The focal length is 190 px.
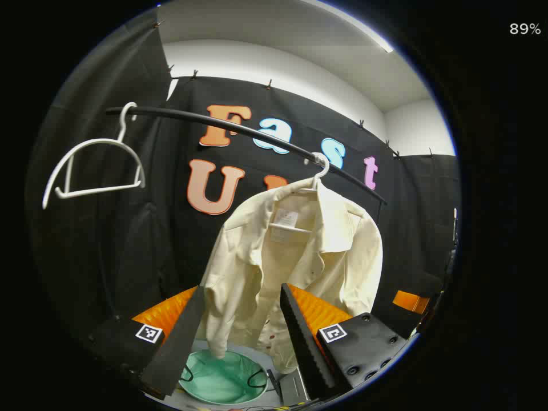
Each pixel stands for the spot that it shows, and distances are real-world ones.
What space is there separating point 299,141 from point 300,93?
53.3cm

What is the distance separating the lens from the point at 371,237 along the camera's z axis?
0.359 meters

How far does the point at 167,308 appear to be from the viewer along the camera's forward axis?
87 millimetres

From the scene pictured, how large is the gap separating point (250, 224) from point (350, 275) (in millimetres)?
256

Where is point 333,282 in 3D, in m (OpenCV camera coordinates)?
(0.138, 0.189, 0.356)

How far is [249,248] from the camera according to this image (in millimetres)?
362

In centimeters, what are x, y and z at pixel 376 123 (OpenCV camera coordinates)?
(111.4, -95.2, 149.0)

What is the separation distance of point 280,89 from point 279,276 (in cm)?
121.2

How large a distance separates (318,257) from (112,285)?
1.203m

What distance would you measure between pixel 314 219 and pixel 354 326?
0.304 m

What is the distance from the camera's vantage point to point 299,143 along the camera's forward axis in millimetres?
975

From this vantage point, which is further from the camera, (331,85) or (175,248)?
(331,85)

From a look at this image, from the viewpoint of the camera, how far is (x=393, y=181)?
3.838 feet

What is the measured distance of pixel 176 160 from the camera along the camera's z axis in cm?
92.2

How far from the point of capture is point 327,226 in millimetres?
344

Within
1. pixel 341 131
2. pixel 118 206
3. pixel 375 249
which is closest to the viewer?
pixel 375 249

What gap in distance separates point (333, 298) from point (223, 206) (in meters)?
0.716

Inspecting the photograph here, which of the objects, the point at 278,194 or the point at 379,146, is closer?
the point at 278,194

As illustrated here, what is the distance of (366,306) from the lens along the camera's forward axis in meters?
0.278

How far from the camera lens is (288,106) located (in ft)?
3.247

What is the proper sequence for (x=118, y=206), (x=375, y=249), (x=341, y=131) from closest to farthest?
(x=375, y=249), (x=118, y=206), (x=341, y=131)

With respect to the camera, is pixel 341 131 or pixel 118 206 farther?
pixel 341 131

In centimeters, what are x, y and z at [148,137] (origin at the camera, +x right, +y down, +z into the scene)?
(-76.5, -50.4, 87.0)
